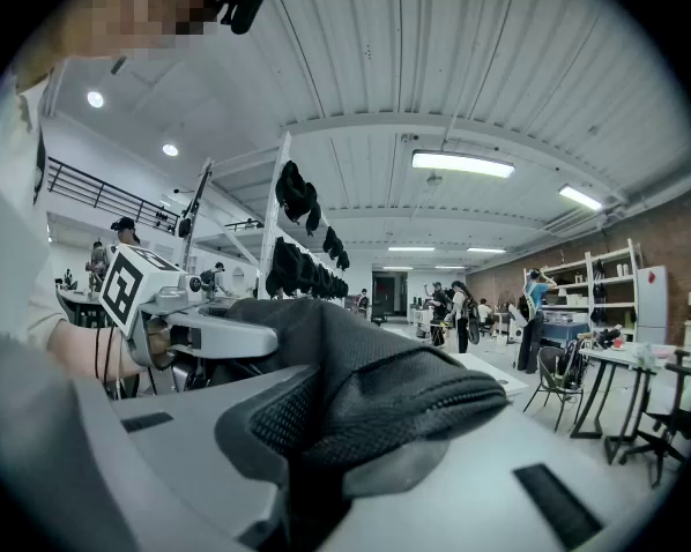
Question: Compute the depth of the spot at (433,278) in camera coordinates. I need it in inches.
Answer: 218.7 inches.

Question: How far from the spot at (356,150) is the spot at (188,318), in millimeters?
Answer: 2375 millimeters.

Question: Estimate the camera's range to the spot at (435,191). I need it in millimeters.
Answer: 2531 millimeters.

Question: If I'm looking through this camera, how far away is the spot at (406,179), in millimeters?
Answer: 2335 millimeters.

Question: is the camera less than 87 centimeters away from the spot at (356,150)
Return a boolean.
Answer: False

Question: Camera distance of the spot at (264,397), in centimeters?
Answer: 6.6 centimeters.

